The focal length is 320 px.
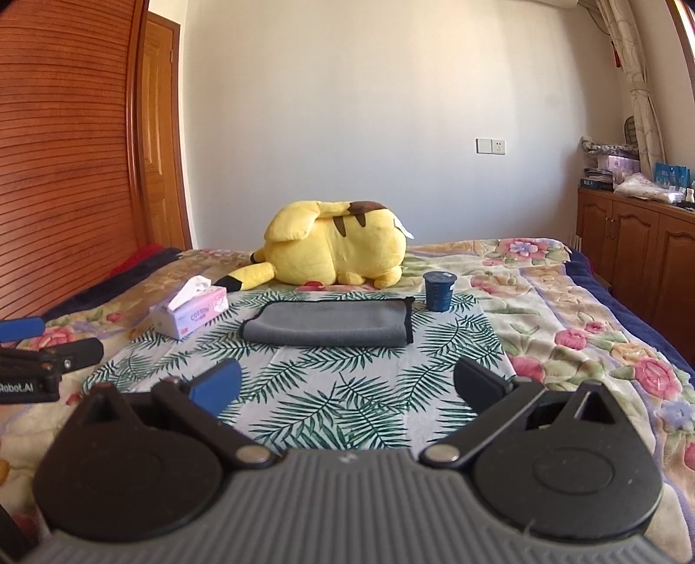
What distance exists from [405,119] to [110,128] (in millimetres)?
1418

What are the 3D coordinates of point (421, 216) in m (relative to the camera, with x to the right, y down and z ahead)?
(0.403, -0.385, 1.740)

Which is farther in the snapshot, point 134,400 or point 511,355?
point 511,355

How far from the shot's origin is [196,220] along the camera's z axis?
6.485 feet

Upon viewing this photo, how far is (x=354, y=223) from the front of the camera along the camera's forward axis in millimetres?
815

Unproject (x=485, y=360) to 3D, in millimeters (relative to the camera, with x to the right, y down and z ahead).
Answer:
(202, 113, 440)

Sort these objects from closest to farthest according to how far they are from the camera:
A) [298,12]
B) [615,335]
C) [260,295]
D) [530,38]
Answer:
1. [615,335]
2. [260,295]
3. [530,38]
4. [298,12]

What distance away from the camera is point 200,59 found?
1568 mm

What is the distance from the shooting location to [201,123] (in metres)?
1.73

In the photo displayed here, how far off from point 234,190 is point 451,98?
1.40m

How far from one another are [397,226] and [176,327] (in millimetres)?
567

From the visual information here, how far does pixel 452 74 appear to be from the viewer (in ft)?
4.67

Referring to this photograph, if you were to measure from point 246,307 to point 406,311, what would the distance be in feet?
1.09

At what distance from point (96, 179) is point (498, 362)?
1140 mm

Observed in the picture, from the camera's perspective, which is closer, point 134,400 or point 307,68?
point 134,400

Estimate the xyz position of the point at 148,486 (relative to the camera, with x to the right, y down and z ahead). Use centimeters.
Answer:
(-3.6, 3.6, 4.1)

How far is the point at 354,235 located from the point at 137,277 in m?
0.67

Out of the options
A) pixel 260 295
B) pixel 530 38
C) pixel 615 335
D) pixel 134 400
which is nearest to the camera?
pixel 134 400

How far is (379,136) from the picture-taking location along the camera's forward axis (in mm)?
1622

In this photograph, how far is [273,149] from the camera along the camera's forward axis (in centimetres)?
173.6

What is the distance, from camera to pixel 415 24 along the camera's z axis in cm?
133.8

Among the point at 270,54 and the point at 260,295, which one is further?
the point at 270,54

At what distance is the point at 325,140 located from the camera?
1.68 meters
